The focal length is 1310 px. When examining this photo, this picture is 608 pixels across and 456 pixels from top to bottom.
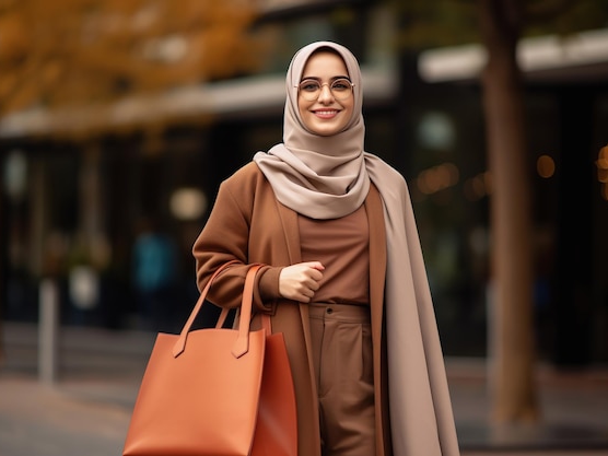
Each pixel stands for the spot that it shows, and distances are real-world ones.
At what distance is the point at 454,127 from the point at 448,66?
48.9 inches

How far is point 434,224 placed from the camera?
17.5 m

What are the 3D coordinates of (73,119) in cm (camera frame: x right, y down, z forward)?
(-300, -141, 1705)

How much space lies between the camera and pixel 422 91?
1753 cm

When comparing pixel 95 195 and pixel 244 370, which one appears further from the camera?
pixel 95 195

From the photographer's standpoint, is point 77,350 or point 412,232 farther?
point 77,350

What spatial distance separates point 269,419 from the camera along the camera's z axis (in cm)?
364

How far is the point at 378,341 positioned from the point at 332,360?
15 centimetres

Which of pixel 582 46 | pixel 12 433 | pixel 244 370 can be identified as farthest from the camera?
pixel 582 46

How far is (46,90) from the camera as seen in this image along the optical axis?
15675 mm

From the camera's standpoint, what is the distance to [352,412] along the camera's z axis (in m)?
3.83

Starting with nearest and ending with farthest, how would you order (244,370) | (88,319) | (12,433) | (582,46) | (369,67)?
(244,370)
(12,433)
(582,46)
(369,67)
(88,319)

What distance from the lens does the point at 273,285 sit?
376 centimetres

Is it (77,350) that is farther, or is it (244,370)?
(77,350)

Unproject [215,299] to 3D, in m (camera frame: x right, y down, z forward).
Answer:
(-0.26, 0.21, 3.89)

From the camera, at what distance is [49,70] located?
1539 cm

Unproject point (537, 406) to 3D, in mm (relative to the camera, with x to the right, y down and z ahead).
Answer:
(1953, 1491, 10987)

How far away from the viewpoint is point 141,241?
21.6 metres

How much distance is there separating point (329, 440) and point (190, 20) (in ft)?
44.2

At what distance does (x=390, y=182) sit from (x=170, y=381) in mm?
947

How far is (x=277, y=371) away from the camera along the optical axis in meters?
3.69

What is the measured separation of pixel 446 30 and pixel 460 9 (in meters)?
0.36

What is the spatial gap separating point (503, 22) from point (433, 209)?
6.58 meters
